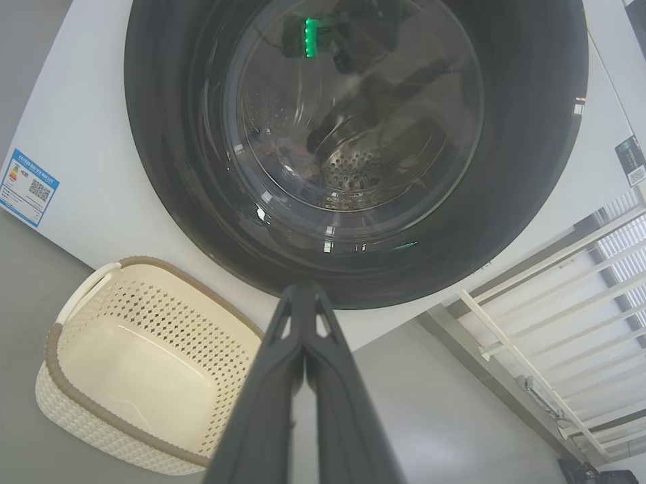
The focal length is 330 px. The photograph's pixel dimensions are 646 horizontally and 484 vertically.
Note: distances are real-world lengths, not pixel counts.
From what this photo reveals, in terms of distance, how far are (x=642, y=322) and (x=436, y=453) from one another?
5.120ft

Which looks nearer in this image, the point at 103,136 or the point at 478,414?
the point at 103,136

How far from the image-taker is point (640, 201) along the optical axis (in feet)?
4.553

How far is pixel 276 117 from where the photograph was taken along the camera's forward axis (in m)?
0.403

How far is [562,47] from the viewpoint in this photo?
12.00 inches

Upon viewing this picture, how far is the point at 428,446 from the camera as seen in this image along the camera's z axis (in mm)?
1000

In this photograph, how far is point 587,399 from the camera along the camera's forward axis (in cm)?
204.4

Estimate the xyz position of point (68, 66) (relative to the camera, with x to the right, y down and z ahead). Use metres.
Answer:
(-0.292, -0.202, 0.365)

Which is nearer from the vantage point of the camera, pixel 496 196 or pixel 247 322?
pixel 496 196

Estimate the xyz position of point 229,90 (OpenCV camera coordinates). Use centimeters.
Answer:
(-10.7, -17.4, 38.0)

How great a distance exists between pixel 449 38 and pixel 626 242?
5.738ft

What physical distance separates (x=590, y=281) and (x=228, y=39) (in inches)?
77.90

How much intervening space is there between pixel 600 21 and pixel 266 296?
528 millimetres

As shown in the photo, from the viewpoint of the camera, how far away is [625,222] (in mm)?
1437

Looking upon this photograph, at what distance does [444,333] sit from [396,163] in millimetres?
1465

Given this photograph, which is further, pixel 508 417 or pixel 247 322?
pixel 508 417

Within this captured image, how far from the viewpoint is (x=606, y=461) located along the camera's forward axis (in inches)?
85.44

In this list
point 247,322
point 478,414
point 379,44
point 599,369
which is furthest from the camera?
point 599,369

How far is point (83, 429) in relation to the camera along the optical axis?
33.6 cm

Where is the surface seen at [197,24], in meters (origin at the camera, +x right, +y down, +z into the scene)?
(-0.124, -0.217, 0.326)

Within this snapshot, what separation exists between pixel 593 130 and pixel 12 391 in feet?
2.495

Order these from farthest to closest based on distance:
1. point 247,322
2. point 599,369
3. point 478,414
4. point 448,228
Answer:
1. point 599,369
2. point 478,414
3. point 247,322
4. point 448,228

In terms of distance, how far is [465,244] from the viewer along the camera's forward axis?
427 millimetres
